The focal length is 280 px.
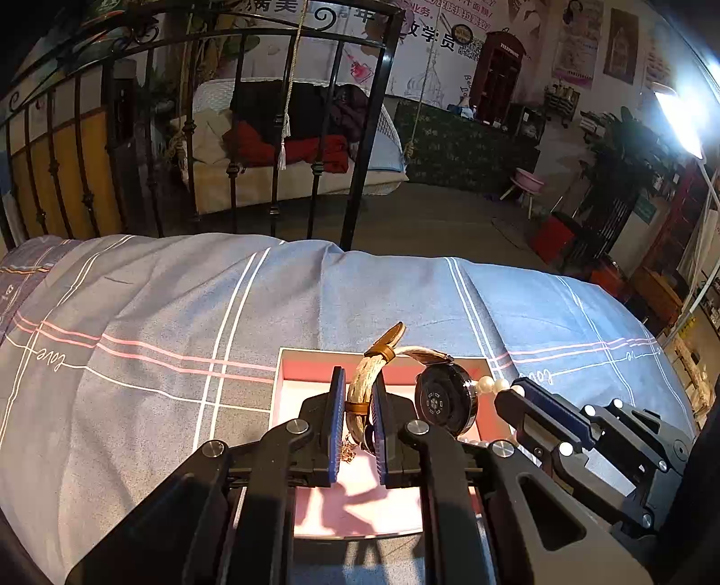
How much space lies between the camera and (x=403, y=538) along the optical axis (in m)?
0.158

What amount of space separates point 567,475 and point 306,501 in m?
0.185

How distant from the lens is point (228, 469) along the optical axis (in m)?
0.062

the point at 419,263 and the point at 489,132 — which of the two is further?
the point at 489,132

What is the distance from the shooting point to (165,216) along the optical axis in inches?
47.79

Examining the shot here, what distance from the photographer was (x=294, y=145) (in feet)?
3.557

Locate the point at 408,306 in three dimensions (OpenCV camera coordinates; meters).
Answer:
(0.063, 0.004, 0.352)

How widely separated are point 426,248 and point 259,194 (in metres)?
0.917

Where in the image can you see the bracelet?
[492, 385]

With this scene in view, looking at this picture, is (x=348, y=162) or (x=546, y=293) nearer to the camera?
(x=546, y=293)

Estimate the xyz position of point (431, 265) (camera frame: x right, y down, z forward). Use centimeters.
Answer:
(11.5, -6.1, 42.8)

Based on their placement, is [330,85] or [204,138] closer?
[330,85]

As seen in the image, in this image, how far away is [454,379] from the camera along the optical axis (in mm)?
125

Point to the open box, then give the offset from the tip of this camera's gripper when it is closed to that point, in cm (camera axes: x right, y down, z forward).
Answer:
[288,387], offset (-6.7, 4.4, 11.7)

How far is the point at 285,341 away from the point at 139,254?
0.886ft

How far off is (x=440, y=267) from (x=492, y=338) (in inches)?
5.68

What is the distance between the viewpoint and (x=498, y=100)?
2.086 metres

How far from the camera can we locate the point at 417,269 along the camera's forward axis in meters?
0.416

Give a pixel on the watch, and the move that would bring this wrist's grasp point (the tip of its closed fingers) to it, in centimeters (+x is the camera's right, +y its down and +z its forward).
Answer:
[446, 398], offset (4.3, 1.3, -0.3)

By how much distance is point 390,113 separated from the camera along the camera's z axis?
183.8cm
